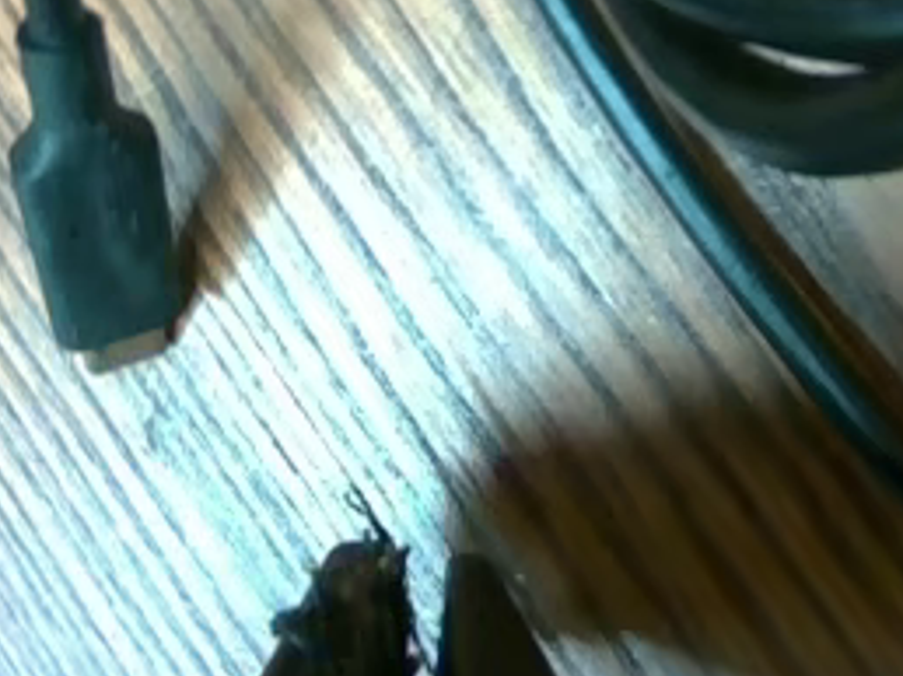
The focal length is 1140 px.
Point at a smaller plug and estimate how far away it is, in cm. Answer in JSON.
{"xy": [82, 155], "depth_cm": 10.5}
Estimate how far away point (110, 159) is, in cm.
10.6
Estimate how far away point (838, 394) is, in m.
0.087
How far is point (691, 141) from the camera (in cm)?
9.1
